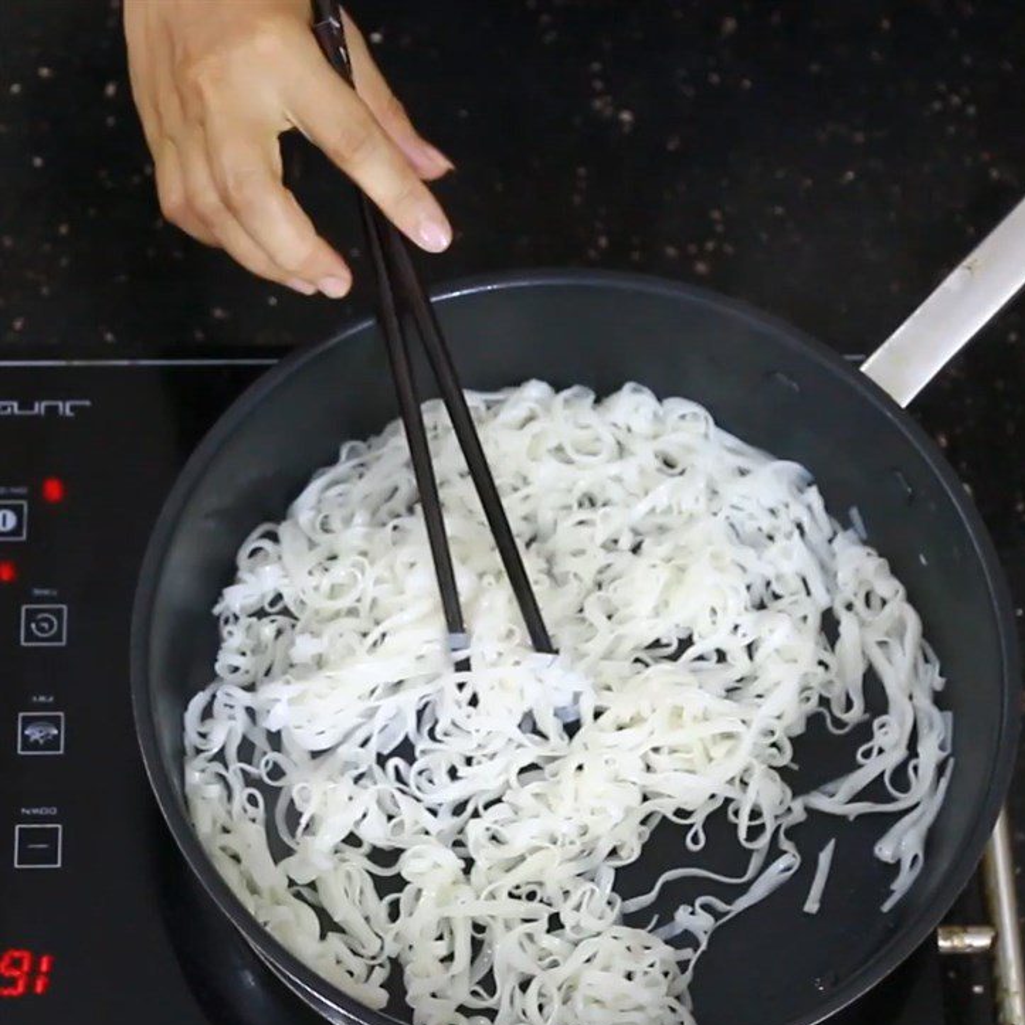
The point at (862, 855) is how far from the camera? -> 794 millimetres.
The black frying pan at pixel (763, 413) from the dark chopstick at pixel (469, 440), distance? -> 138 millimetres.
Work out how far the dark chopstick at pixel (469, 440) is from the camera's viewpoint. -> 753 millimetres.
How far back from the lens is the black frying pan at pixel (763, 413)? -> 846 millimetres.
Depth reading at the point at (900, 231)? -> 903 millimetres.
